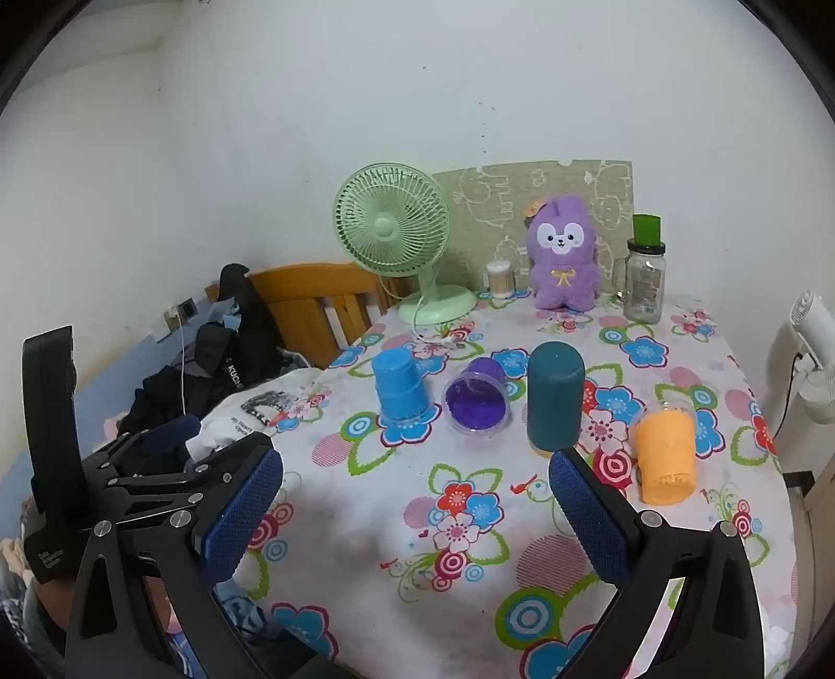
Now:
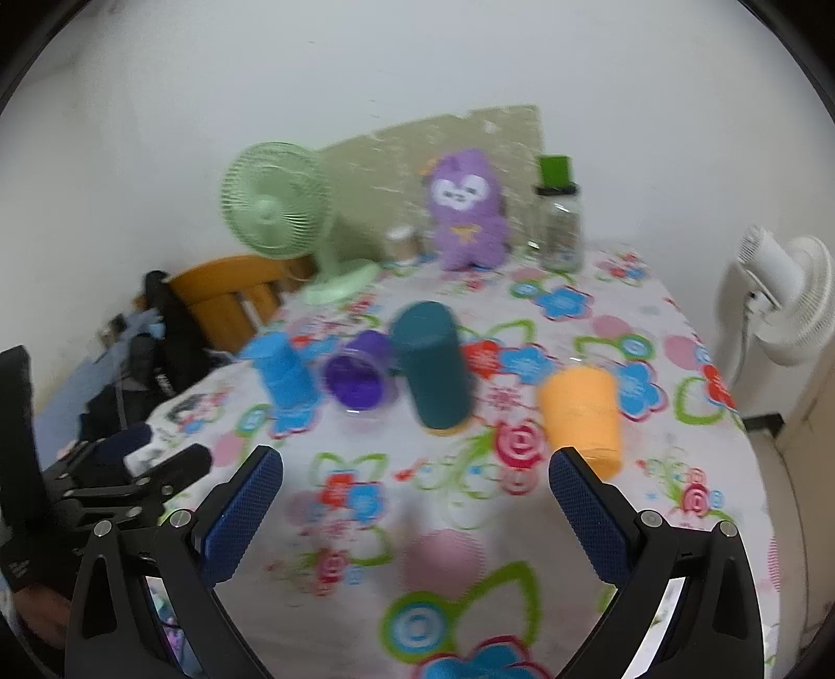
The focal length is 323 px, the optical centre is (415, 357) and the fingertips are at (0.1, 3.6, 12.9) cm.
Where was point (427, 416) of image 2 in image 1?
[543, 440]
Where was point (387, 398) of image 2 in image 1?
[504, 421]
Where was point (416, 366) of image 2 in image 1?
[552, 397]
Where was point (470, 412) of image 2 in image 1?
[576, 440]
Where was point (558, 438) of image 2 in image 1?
[652, 465]
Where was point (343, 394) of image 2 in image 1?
[461, 413]
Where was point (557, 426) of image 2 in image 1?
[650, 457]
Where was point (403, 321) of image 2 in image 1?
[540, 356]
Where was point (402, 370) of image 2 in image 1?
[515, 396]
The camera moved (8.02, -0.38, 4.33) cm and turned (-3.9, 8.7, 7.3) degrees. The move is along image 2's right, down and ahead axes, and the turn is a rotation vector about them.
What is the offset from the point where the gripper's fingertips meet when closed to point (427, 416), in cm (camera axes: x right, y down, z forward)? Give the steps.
Match in image 1: (543, 440)
Lens distortion: too large to triangulate
Depth by eye ≈ 27.6 cm
Right of the camera = (x − centre x) × depth ÷ focal length = (427 − 415) × 27.6 ÷ 323 = 1.0 cm
Down from the camera = (y − centre y) × depth ÷ focal length = (416 − 357) × 27.6 ÷ 323 = 5.0 cm
From the fingertips = (right, down, depth) − fingertips = (1.0, 5.0, 27.6) − (0.1, 3.6, 12.9) = (0.9, 1.4, 14.7) cm
Would closing now pinch that exact spot? no
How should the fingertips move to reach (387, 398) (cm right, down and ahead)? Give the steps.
Match in image 1: (504, 421)
Lens distortion: small
With the camera's turn undone = (504, 421) rotated by (3.9, -8.7, -7.3) degrees = (458, 389)
Disparity in x = 458 − 387 = 71 px
Pixels from centre = 458 − 415 = 43 px
Depth = (focal length × move right − pixels from centre × move ahead) ÷ disparity = (323 × 8.02 − 43 × 4.33) ÷ 71 = (2590.46 − 186.19) ÷ 71 = 2404.27 ÷ 71 = 33.9 cm
Right of the camera = (x − centre x) × depth ÷ focal length = (387 − 415) × 33.9 ÷ 323 = -2.9 cm
Down from the camera = (y − centre y) × depth ÷ focal length = (398 − 357) × 33.9 ÷ 323 = 4.3 cm
From the fingertips = (right, down, depth) − fingertips = (-2.9, 4.3, 33.9) − (0.1, 3.6, 12.9) = (-3.0, 0.7, 21.0) cm
Would closing now pinch that exact spot? no
